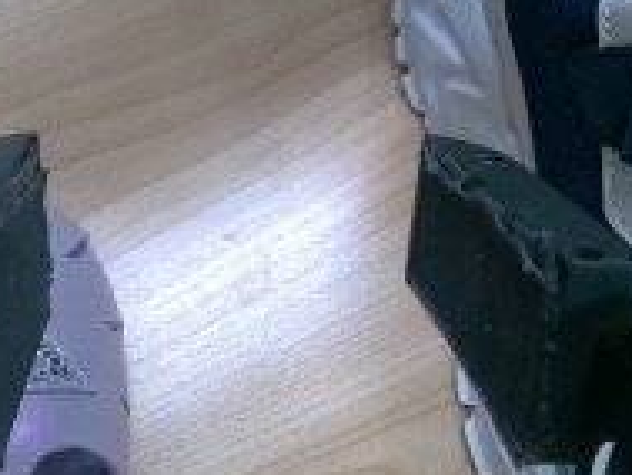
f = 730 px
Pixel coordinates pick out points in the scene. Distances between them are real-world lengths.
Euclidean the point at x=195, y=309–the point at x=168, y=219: 28 millimetres.
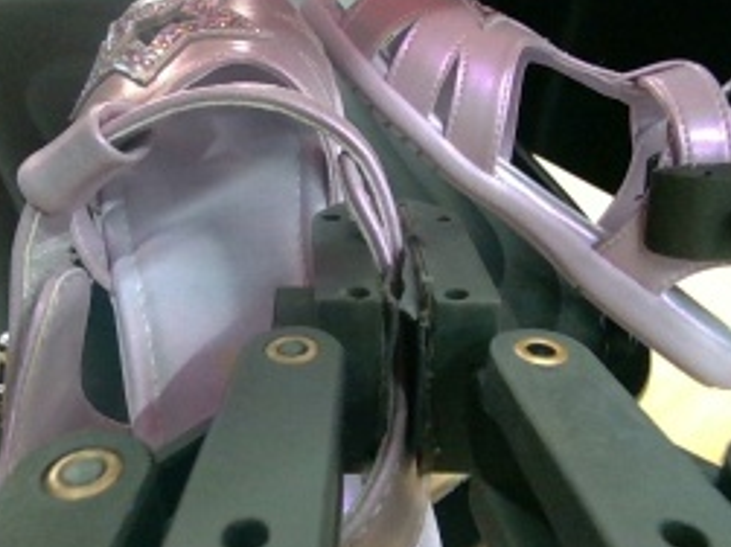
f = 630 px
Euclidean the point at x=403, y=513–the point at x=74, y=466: 51 millimetres.
